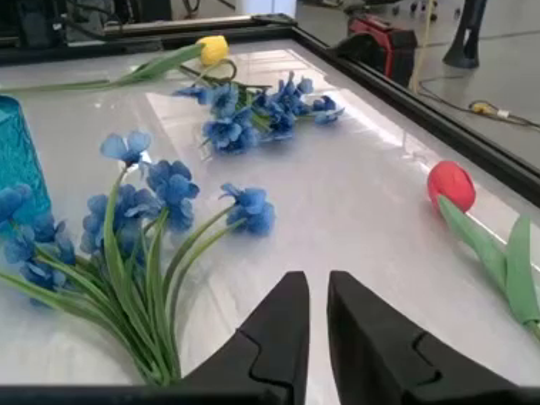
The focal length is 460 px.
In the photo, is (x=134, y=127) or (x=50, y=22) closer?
(x=134, y=127)

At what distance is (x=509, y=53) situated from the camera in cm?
353.6

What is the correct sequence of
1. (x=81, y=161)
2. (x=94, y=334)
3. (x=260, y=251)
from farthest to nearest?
(x=81, y=161)
(x=260, y=251)
(x=94, y=334)

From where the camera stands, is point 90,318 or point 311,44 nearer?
point 90,318

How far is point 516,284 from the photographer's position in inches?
11.45

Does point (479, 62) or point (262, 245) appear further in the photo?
point (479, 62)

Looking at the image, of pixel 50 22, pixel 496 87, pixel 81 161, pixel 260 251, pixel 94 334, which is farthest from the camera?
pixel 496 87

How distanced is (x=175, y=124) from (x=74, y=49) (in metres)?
0.275

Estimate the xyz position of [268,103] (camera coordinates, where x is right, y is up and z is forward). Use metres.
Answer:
(-0.002, 0.099, 0.468)

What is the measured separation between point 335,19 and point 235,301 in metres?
4.357

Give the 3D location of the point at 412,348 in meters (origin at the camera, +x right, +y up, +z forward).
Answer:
(0.021, -0.022, 0.068)

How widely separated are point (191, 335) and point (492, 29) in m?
4.597

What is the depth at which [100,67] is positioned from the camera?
61.8 cm

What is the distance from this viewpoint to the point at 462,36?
3423 mm

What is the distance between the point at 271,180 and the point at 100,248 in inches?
6.43

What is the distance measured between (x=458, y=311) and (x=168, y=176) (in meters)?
0.204

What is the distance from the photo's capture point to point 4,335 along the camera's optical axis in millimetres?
258

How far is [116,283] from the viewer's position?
25.4cm

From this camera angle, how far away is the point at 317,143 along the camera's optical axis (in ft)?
1.485

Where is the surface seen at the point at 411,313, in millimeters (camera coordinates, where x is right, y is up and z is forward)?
(85, -67, 277)

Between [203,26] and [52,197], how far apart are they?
1.588 feet

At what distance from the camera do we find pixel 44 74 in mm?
593

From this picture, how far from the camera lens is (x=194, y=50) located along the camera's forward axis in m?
0.612
